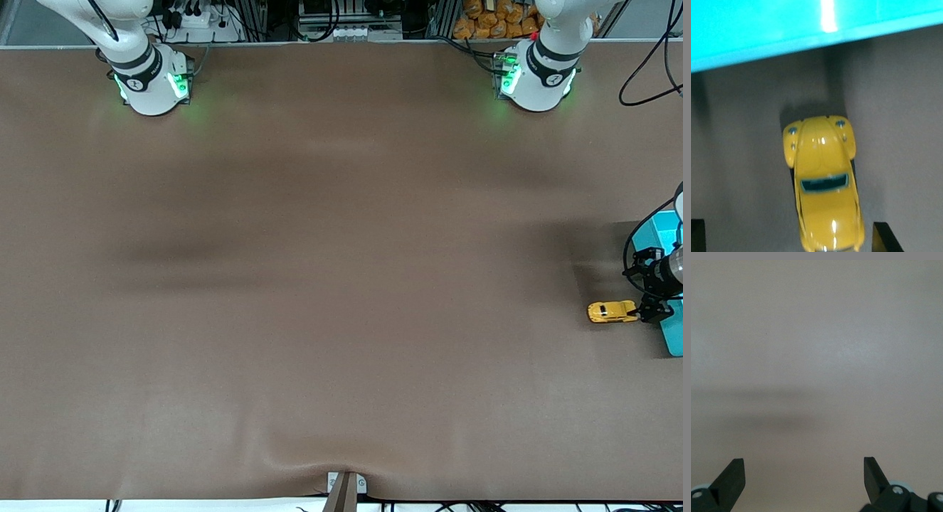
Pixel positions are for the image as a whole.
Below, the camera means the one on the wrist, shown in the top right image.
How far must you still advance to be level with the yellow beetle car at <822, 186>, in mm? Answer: 17 mm ahead.
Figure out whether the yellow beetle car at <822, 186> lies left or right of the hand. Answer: It's right for the yellow beetle car at <822, 186>.
